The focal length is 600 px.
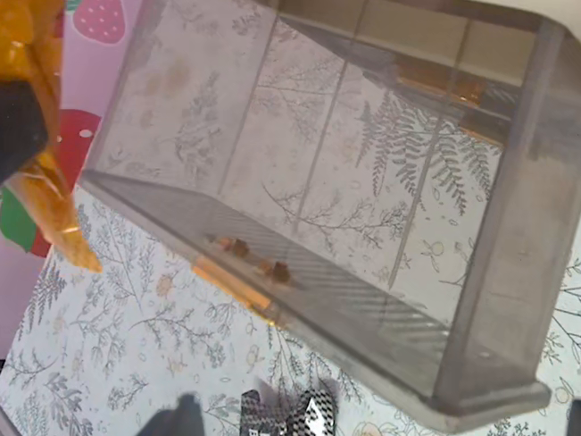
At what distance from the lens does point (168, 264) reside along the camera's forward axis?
57.8 centimetres

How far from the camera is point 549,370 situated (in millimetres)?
331

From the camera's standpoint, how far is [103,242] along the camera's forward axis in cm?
65.9

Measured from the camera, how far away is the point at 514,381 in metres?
0.160

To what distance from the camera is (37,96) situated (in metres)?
0.152

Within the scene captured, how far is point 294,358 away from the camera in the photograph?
1.503ft

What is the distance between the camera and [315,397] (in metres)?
0.427

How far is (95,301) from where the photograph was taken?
2.104 ft
